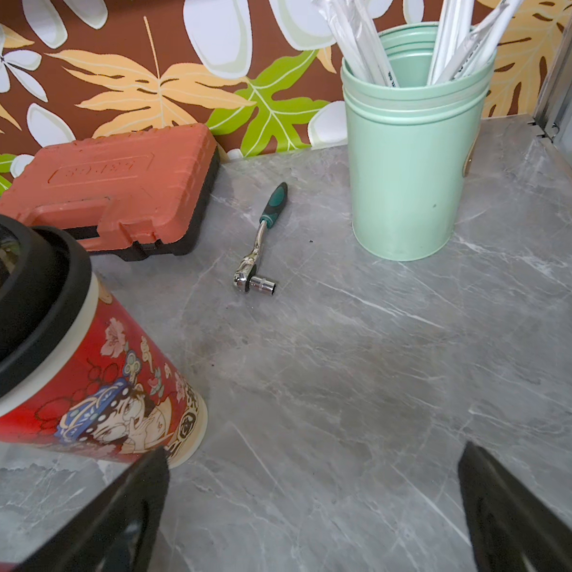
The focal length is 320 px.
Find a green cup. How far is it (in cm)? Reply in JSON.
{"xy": [413, 124], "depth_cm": 21.9}
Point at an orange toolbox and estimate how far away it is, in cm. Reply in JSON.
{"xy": [121, 189], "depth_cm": 37.5}
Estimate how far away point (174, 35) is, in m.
0.39
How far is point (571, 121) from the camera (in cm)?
43.4
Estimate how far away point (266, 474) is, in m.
0.23
